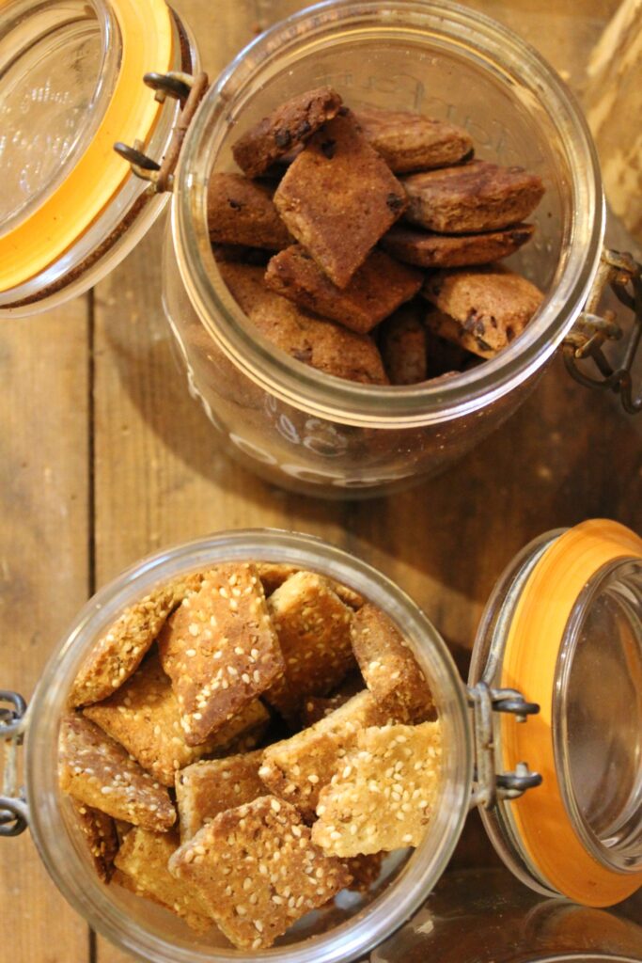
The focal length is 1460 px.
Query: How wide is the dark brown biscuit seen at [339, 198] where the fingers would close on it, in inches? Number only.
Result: 1.2
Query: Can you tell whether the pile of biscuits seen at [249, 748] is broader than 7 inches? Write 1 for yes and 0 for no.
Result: 0
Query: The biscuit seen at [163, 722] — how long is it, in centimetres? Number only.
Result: 4.6
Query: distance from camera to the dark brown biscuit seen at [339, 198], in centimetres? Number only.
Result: 35.1
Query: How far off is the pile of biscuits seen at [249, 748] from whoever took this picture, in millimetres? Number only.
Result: 391
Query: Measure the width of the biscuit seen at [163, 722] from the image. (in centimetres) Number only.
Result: 3.2
